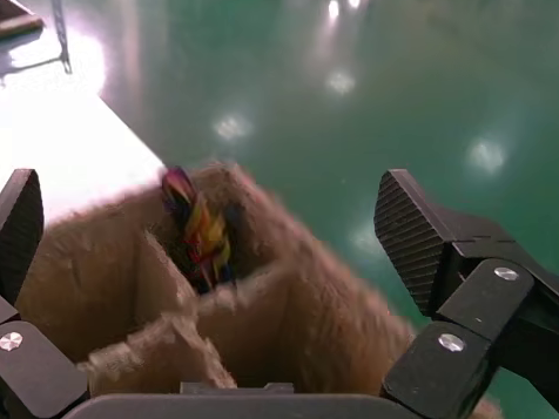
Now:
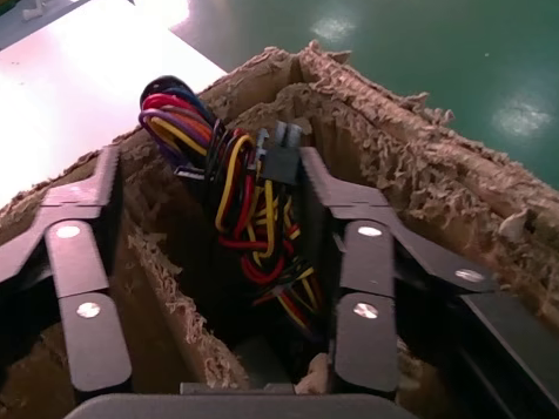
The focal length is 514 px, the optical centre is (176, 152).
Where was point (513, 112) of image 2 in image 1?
[357, 224]
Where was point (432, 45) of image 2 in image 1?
[307, 160]
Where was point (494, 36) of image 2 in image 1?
[352, 163]
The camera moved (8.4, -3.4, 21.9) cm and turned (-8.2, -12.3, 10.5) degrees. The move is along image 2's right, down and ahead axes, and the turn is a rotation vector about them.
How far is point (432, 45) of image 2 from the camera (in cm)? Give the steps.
Match in image 1: (307, 160)
Lens distortion: small
Corrected for the turn = (307, 160) rotated by (8.2, 12.3, -10.5) degrees = (427, 46)
Disparity in x = 427 - 432 = -5 px, too small to triangulate
Depth ≈ 159.4 cm
